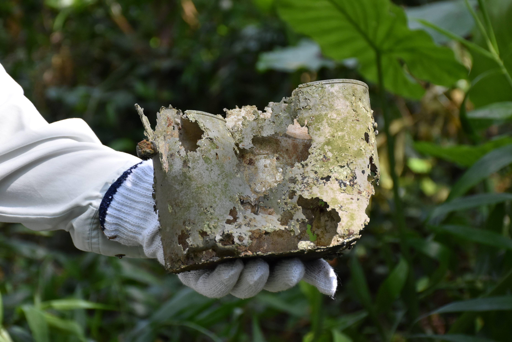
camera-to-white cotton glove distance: 39 cm
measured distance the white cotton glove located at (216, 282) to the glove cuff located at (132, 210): 10 cm
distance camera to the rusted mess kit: 41 cm
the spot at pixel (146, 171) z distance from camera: 47 cm
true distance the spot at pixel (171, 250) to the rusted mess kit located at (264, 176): 8 cm
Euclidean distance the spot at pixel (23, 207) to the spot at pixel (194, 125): 16 cm
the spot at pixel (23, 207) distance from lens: 45 cm
